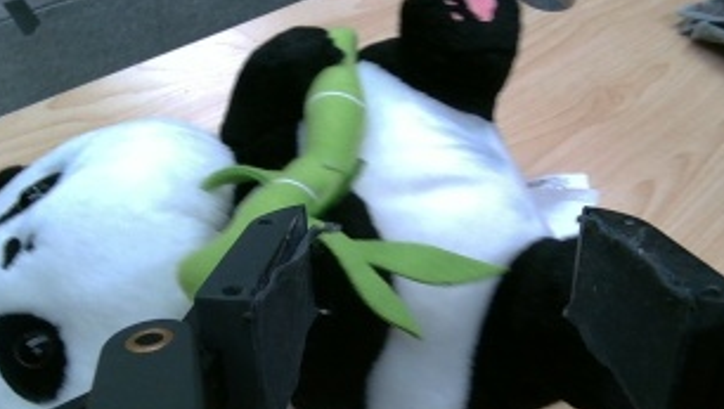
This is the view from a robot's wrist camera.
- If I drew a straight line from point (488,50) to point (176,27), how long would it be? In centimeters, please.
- roughly 134.3 centimeters
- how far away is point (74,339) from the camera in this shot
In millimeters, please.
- It's about 137 millimeters away.
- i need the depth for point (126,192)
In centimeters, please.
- About 14.4 centimeters.
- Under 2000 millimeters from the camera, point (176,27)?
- yes
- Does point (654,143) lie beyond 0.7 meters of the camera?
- no
